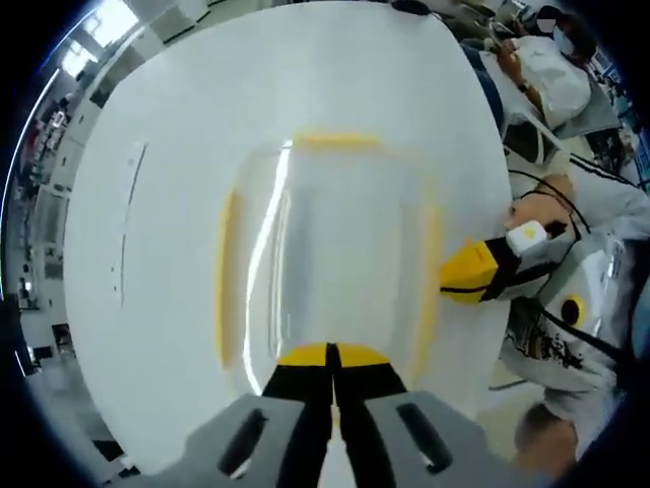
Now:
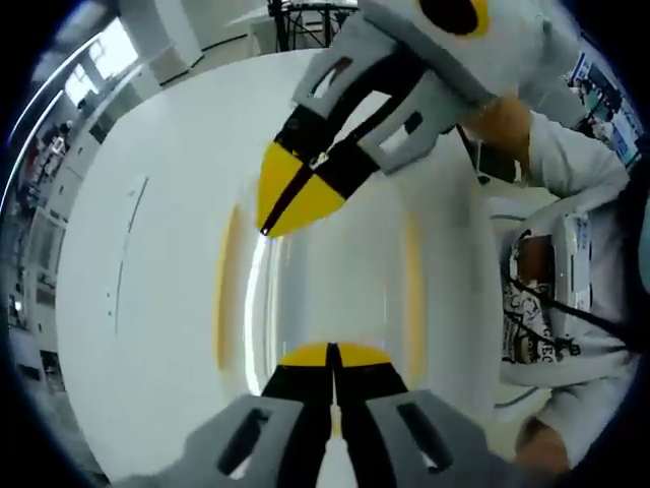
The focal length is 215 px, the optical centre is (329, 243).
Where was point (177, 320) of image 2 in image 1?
[179, 301]
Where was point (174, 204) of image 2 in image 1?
[172, 176]
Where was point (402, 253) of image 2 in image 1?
[418, 246]
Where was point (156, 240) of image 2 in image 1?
[156, 216]
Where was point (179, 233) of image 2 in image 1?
[178, 208]
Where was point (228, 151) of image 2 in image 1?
[230, 116]
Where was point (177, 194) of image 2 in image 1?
[175, 165]
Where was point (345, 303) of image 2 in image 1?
[353, 294]
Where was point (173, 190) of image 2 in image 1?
[171, 160]
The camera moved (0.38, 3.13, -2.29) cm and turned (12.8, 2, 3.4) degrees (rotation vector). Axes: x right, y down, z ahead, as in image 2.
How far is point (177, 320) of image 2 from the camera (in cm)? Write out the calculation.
Same point in image 1: (179, 301)
Lens distortion: too large to triangulate
Estimated depth ≈ 20.8 cm
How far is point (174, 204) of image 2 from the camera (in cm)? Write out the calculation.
Same point in image 1: (172, 176)
Lens distortion: too large to triangulate
Estimated depth ≈ 26.3 cm
